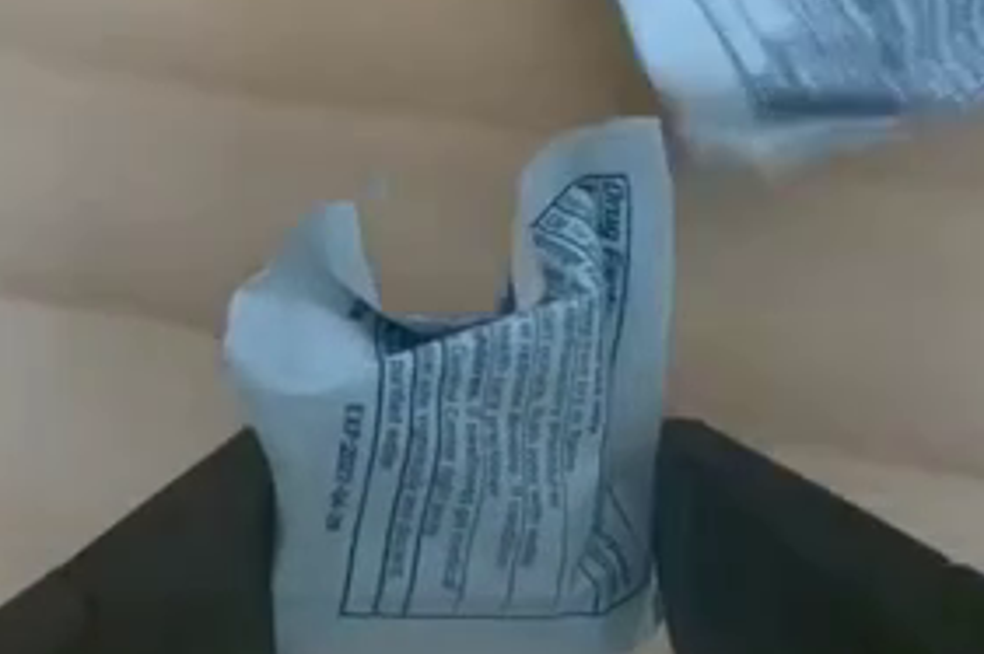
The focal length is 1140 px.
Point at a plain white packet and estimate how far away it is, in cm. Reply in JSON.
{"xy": [456, 428], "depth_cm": 9.7}
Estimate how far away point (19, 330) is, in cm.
12.8
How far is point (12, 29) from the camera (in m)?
0.121
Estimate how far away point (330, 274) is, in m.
0.096
